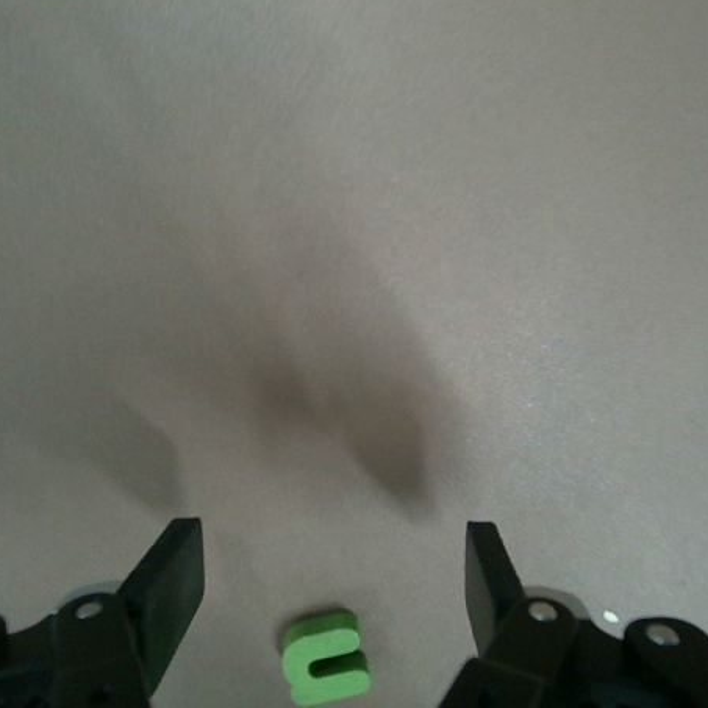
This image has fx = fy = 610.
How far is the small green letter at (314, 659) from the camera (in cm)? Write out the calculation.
Actual size ≈ 2.3 cm
Edge pixels: (282, 667), (359, 650)
Size in the image = √((359 - 282)² + (667 - 650)²) = 79 px
Distance = focal length · actual size / size in the image = 610 · 2.3 / 79 = 17.8 cm
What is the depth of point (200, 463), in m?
0.167
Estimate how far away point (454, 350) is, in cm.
16.5
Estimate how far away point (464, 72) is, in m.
0.152
